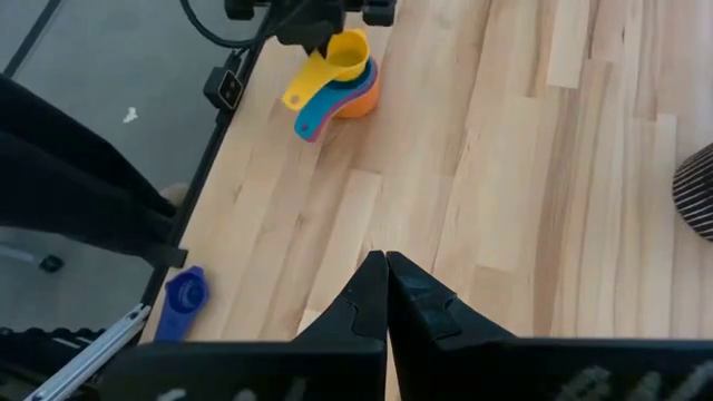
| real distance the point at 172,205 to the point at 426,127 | 1.19 metres |
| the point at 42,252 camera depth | 1.42 metres |
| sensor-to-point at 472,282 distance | 0.43 metres |
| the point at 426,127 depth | 0.50 metres |
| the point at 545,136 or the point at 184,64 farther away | the point at 184,64 |
